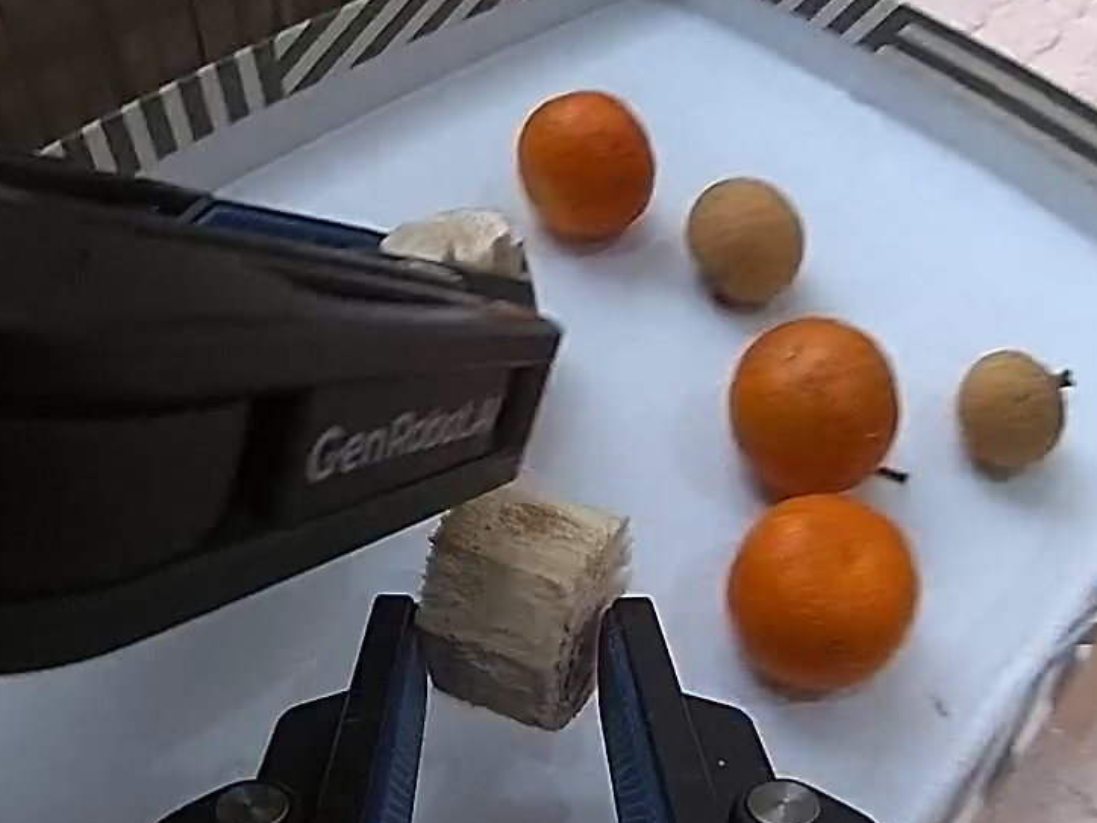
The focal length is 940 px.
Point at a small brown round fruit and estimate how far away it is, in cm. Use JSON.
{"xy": [743, 228], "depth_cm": 18.8}
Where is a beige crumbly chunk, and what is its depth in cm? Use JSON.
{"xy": [525, 570], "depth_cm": 10.9}
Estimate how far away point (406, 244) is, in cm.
16.4
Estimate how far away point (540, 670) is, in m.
0.109
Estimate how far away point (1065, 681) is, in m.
0.109
